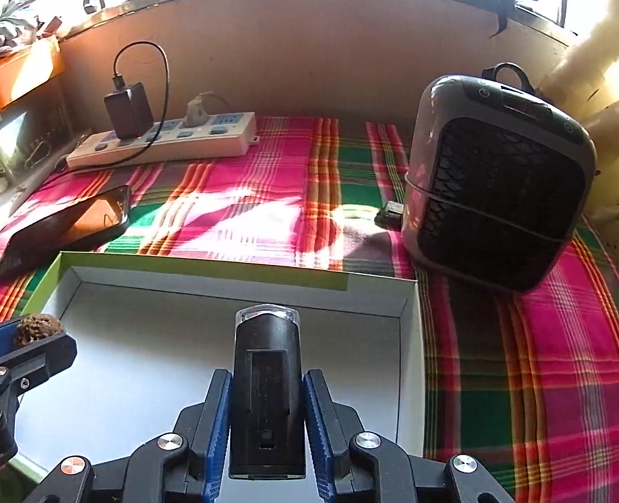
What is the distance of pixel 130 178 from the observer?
324 mm

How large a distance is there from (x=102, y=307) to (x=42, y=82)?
44.0 cm

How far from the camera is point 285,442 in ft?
0.30

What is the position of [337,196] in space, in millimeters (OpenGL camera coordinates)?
(25, 49, -283)

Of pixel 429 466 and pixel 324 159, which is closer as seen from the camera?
pixel 429 466

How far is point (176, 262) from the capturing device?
18.0cm

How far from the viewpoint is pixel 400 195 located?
0.29m

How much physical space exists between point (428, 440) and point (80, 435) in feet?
0.64

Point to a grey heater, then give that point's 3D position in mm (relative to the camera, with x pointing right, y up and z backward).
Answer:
(499,182), at (105, 41, -155)

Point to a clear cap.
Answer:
[268, 309]

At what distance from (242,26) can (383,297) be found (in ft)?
1.34

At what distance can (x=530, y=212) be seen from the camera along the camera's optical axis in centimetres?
15.6

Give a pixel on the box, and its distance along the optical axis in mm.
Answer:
[214, 335], 180 mm

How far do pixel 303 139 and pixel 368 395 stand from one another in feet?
0.97

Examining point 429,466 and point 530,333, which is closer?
point 429,466

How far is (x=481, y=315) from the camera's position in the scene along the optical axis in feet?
0.64

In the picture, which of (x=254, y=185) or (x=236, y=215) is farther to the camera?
(x=254, y=185)

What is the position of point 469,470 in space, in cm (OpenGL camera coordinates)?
(4.2, -5.1, -6.0)

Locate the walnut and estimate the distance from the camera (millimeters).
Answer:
(38, 331), 114 millimeters

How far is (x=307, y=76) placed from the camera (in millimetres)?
408

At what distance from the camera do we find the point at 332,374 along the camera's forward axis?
0.17m
